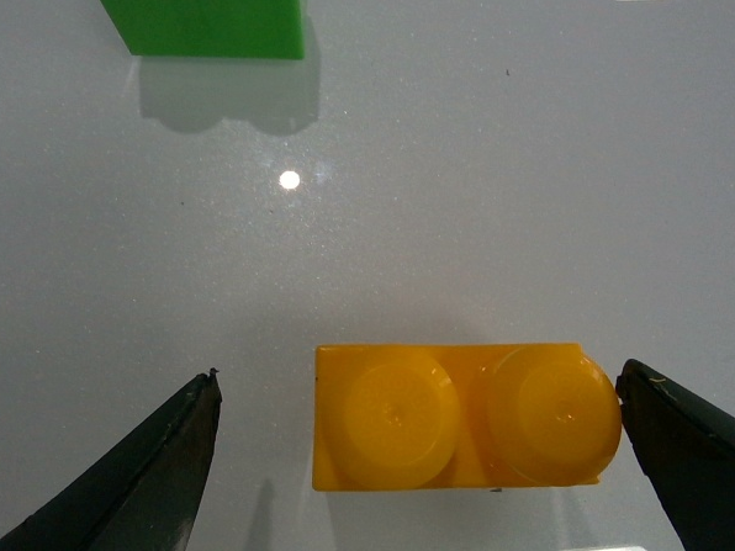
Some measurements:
What's the range from the camera to the block @ x=518, y=414? Roughly is fine. Say it as you would aloud. nine centimetres
Is the block @ x=518, y=414 left or right of the gripper, and by how much? Roughly is fine. Say it as you would aloud. two centimetres right
